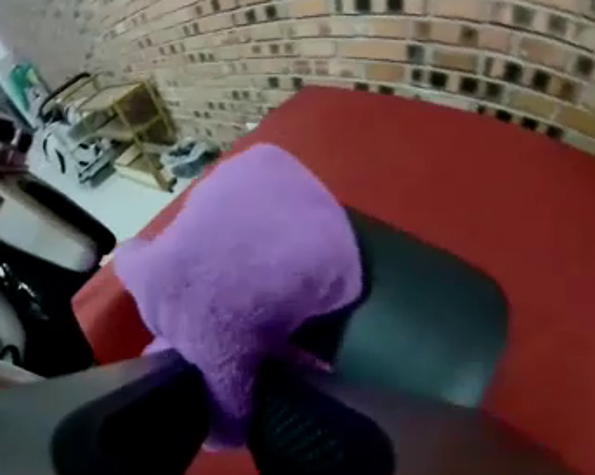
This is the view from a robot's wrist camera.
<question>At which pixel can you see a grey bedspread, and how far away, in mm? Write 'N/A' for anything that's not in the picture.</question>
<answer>N/A</answer>
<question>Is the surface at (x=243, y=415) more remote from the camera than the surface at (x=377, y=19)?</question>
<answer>no</answer>
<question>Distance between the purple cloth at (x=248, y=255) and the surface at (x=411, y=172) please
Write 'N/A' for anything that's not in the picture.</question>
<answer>approx. 294 mm</answer>
